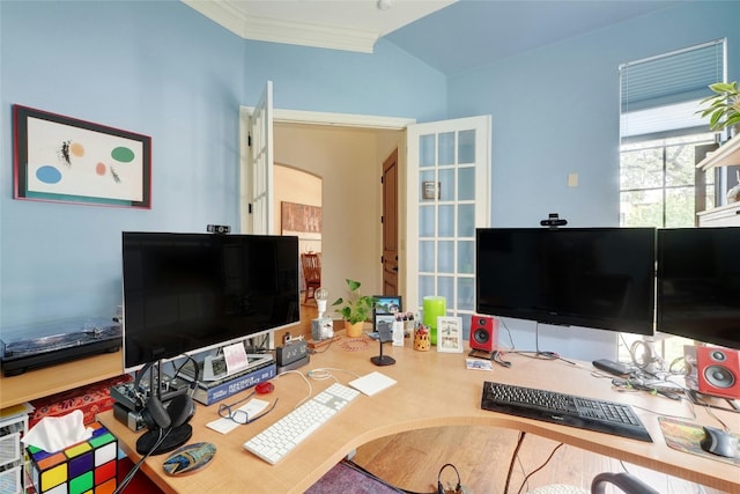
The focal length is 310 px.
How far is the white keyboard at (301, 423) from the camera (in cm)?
88.3
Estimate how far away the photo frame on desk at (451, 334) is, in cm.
149.7
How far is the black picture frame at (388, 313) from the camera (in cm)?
171.1
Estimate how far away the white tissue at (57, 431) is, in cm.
78.0
